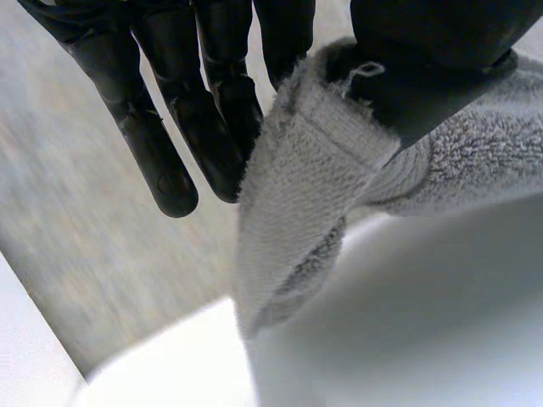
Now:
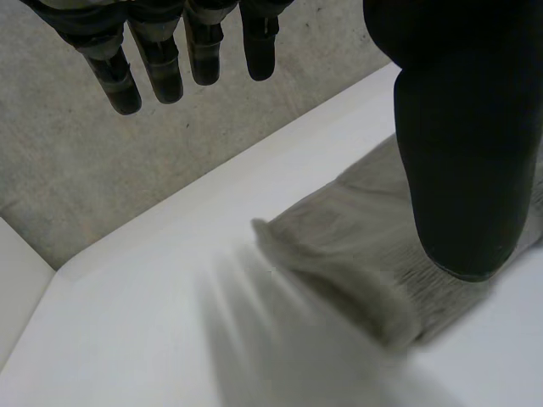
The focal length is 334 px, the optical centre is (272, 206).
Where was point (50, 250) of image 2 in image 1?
[83, 351]
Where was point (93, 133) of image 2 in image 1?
[151, 224]
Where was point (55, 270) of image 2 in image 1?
[84, 375]
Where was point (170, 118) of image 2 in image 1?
[233, 212]
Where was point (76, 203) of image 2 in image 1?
[121, 298]
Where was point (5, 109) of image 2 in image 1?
[68, 197]
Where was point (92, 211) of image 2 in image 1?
[137, 309]
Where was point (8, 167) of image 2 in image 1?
[59, 256]
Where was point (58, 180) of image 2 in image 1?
[107, 272]
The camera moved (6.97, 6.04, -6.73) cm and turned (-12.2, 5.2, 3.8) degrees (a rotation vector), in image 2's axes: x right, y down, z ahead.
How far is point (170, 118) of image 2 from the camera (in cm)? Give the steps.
Same point in image 1: (233, 212)
Lens distortion: small
Without the rotation = (233, 212) rotated by (12.2, -5.2, -3.8) degrees = (199, 143)
Parallax in x = 199 − 170 = 29 px
Pixels from centre = 199 − 272 = -73 px
Depth = (focal length × move right − pixels from centre × move ahead) / parallax = (334 × 6.97 − (-73) × (-6.73)) / 29 = (2327.98 − 491.29) / 29 = 1836.69 / 29 = 63.3 cm
